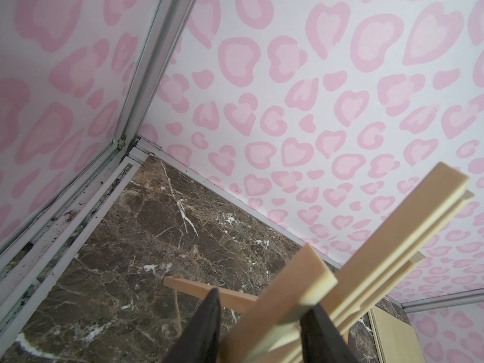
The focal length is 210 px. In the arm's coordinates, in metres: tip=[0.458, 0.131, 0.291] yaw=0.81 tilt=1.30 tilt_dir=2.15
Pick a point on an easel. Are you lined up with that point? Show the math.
Easel: pixel (261, 342)
Spot straight below the gripper: (243, 304)
Offset right in the picture ~ -0.010 m (as if seen from straight overhead; perspective puts the point's pixel right of the landing spot)
Offset up in the picture ~ -0.017 m
Picture right, in the arm's axes = (cos(yaw), sin(yaw)) = (cos(0.81), sin(0.81)) = (0.689, 0.724)
Picture up, in the arm's axes = (-sin(yaw), cos(yaw)) = (-0.724, 0.689)
Move = offset right * picture right + offset up * picture up = -0.010 * (0.689, 0.724) + (-0.017) * (-0.724, 0.689) = (0.005, -0.019) m
Goal = tip + move = (0.458, 0.131) + (0.005, -0.019) = (0.463, 0.112) m
Distance to move = sqrt(0.005**2 + (-0.019)**2) = 0.01965 m
Lined up (within 0.02 m)? 0.01965 < 0.02, so yes
